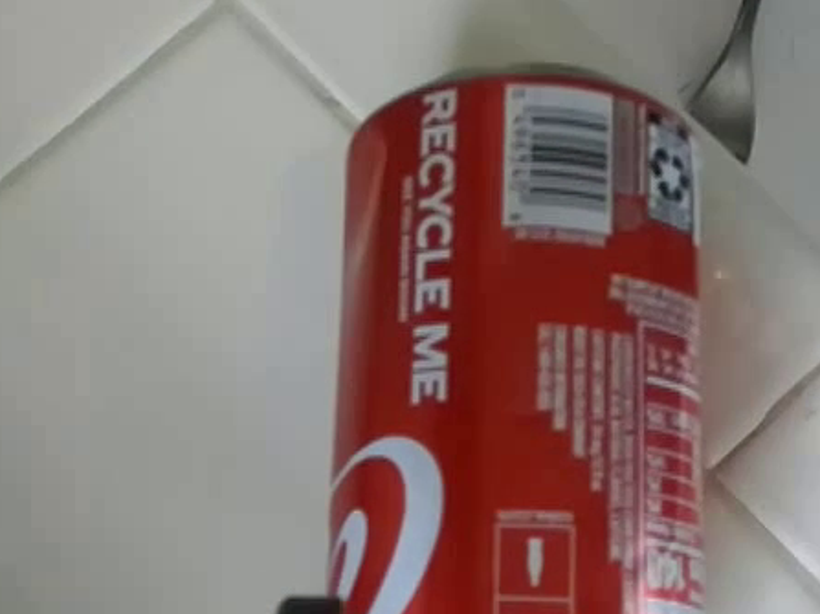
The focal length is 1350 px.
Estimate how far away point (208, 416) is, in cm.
28.6
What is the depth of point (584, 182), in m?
0.219
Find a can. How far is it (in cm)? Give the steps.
Location: (514, 426)
Endpoints: (333, 434), (701, 459)
Size in pixels = √((701 − 333)² + (459 − 434)²) = 369 px
Real size ≈ 6.2 cm
Depth = focal length × real size / size in pixels = 1350 × 6.2 / 369 = 22.7 cm
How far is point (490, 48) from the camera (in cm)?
29.5
